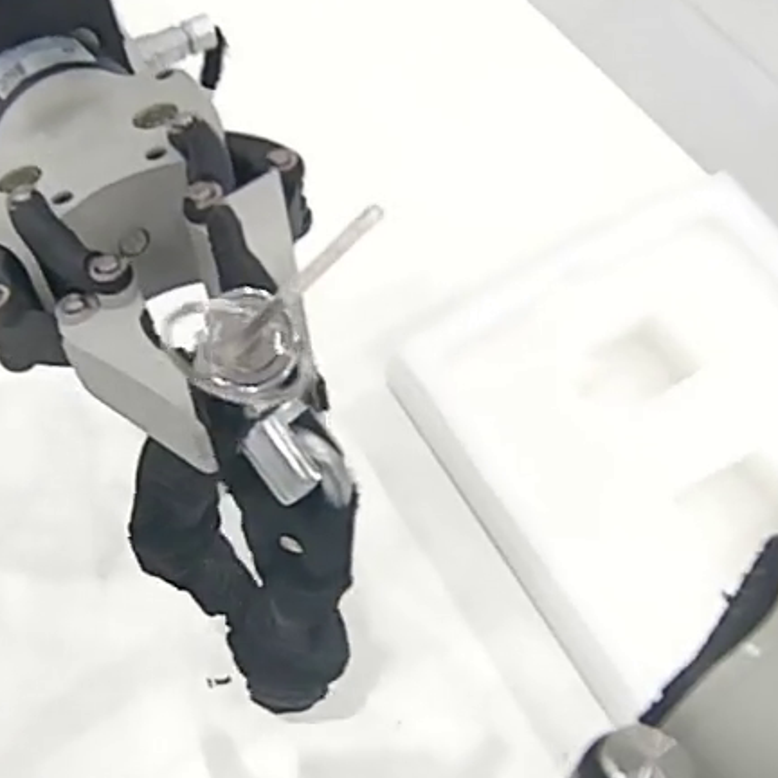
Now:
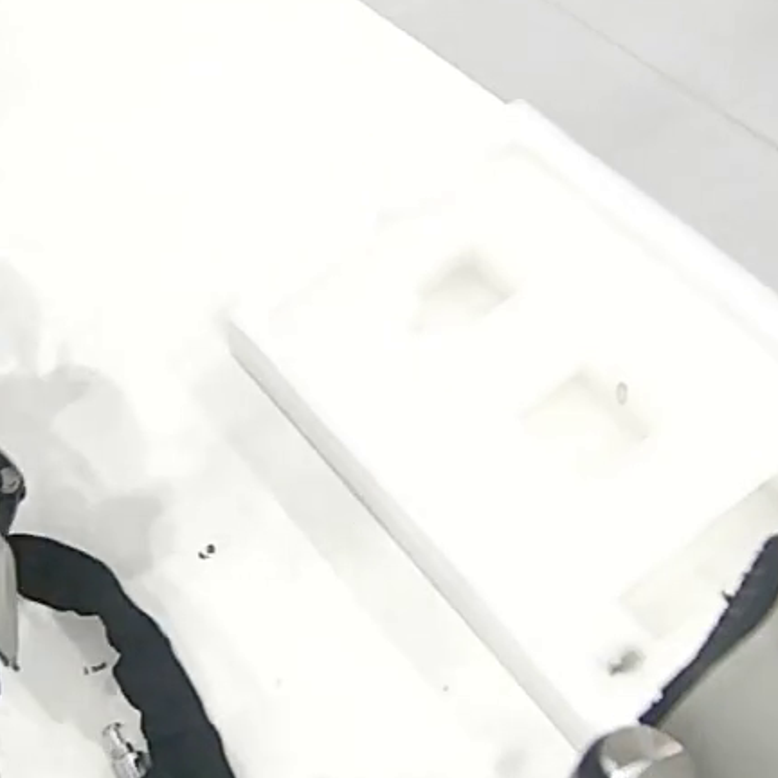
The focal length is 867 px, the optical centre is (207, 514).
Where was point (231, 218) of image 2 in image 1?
[401, 243]
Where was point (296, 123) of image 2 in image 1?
[478, 152]
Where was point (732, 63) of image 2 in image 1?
out of view
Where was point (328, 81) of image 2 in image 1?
[517, 112]
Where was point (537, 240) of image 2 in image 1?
[720, 320]
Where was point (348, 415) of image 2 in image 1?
[508, 473]
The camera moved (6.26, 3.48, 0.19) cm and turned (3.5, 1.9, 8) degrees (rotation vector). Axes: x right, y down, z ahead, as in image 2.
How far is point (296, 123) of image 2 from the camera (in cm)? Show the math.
In image 1: (478, 152)
Lens distortion: too large to triangulate
Depth by eye ≈ 52.9 cm
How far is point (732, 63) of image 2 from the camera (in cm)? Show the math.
In image 1: out of view, so can't triangulate
Depth by eye ≈ 122.4 cm
